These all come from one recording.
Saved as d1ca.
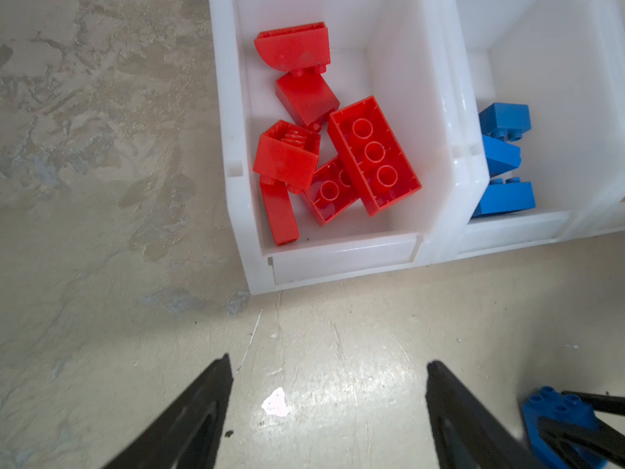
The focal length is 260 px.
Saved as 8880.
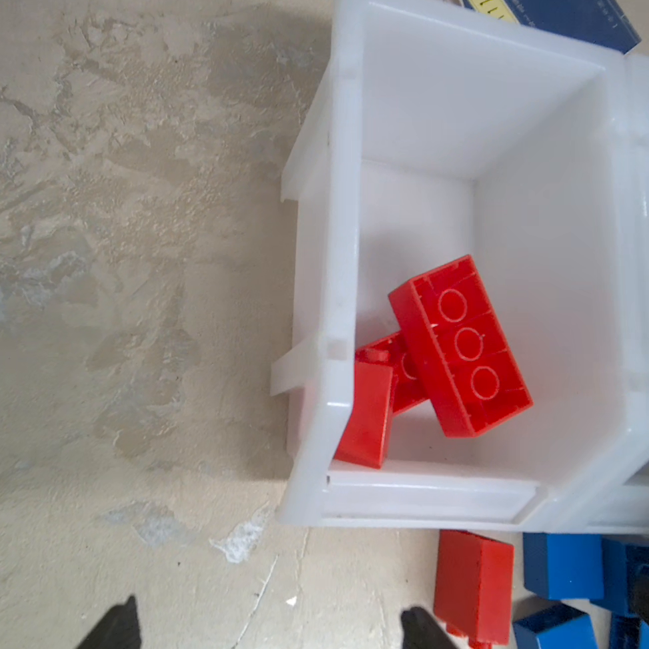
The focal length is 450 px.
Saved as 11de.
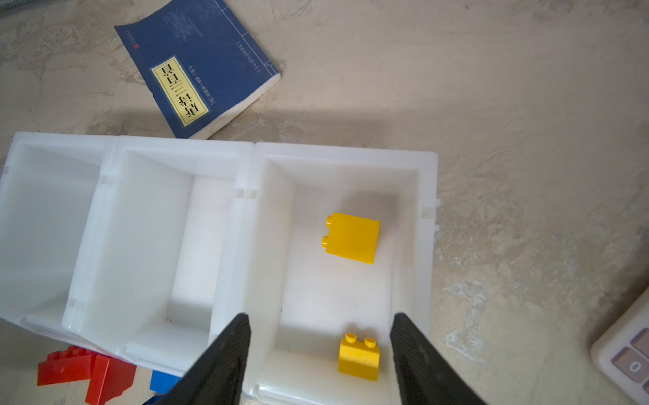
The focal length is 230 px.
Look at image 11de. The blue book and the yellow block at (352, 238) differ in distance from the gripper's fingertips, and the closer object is the yellow block.
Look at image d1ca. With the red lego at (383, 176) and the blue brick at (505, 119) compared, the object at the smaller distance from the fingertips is the red lego.
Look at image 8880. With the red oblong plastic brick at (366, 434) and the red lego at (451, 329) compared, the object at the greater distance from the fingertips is the red lego.
